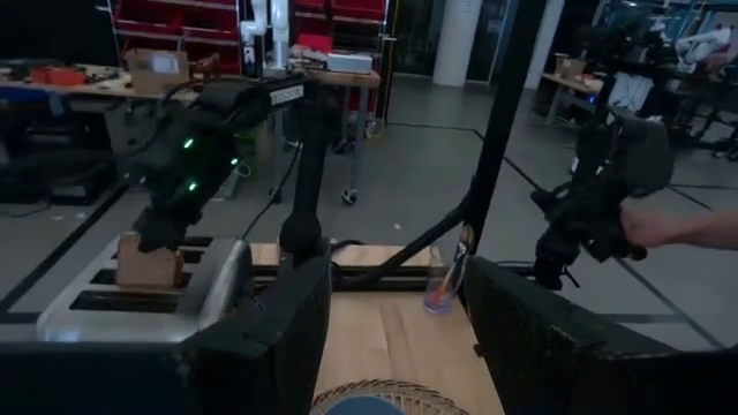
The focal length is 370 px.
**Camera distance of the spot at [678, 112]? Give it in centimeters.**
392.9

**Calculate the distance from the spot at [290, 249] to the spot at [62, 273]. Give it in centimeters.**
197.0

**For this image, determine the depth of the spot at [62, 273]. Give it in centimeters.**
202.8

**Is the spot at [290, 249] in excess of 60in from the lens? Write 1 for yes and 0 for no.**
0

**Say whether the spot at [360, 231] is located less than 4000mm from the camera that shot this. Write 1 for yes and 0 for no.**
1

